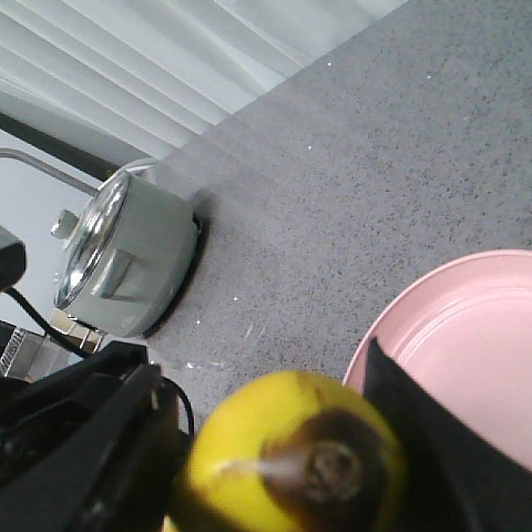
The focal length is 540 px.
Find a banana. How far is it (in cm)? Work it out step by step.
Pixel: (294, 454)
Edges: (191, 451), (402, 451)
Apparent size = 402 - 191 = 211 px
Real size ~ 3.2 cm
Distance = focal length * real size / apparent size = 540 * 3.2 / 211 = 8.2 cm
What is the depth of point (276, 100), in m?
0.857
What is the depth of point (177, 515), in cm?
8.3
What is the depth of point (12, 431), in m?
0.179
